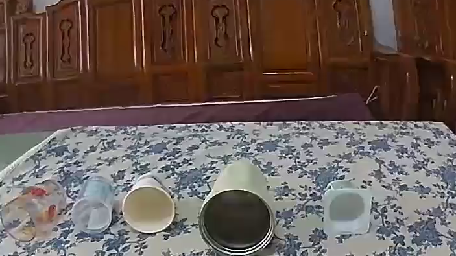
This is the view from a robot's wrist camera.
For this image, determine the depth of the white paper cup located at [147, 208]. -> 55.4 centimetres.
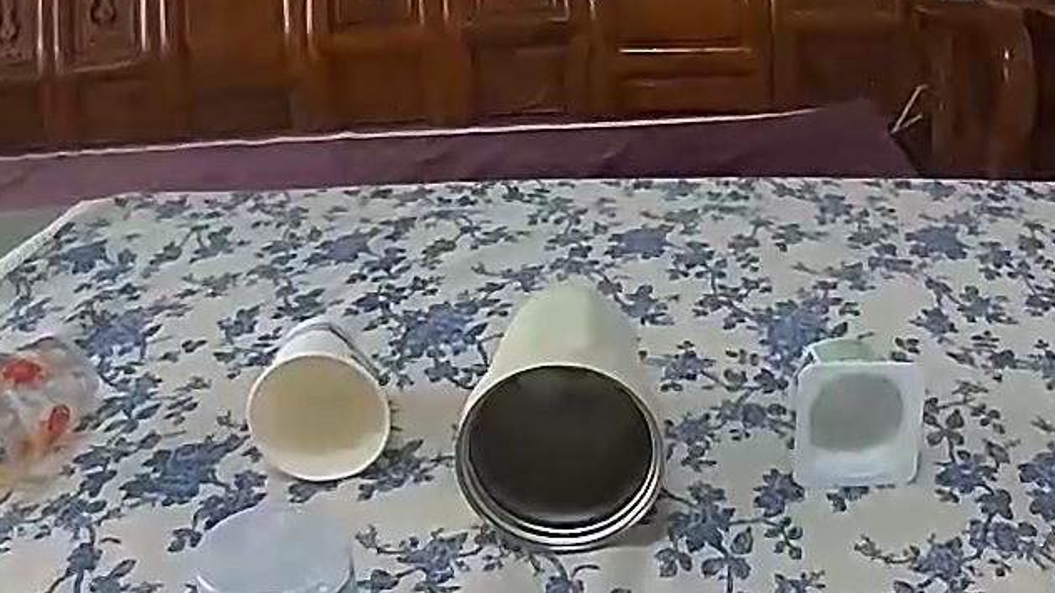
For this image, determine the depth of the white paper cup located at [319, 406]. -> 52.5 centimetres.
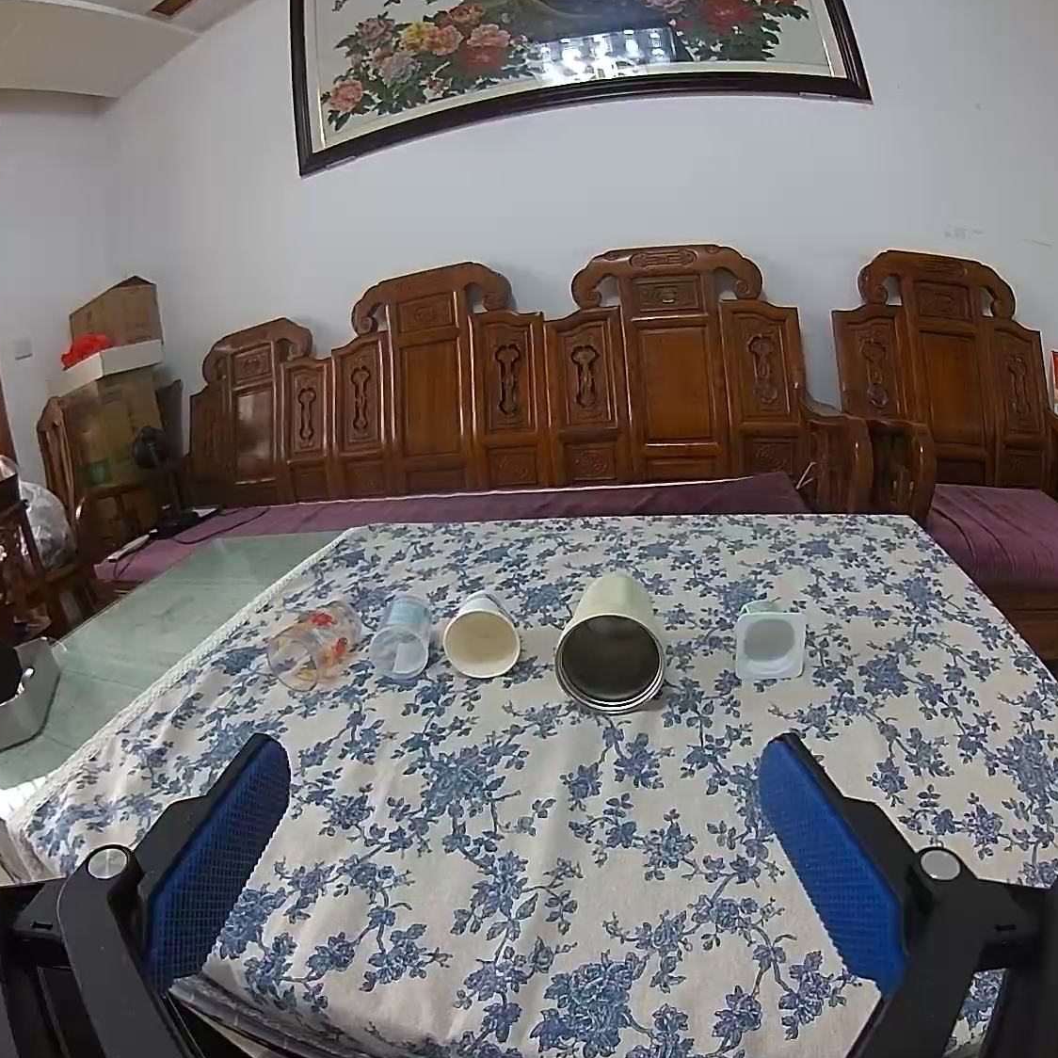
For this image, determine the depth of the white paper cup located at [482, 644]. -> 55.4 centimetres.
